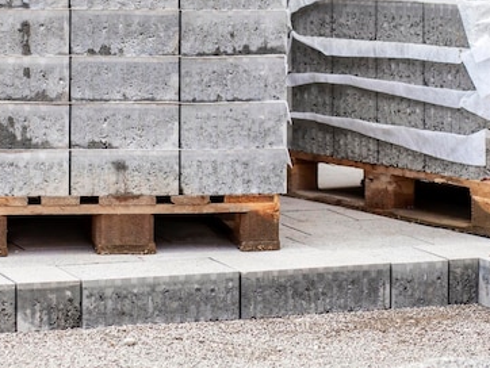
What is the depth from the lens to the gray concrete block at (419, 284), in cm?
971.3
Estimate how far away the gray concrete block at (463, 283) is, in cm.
981.7
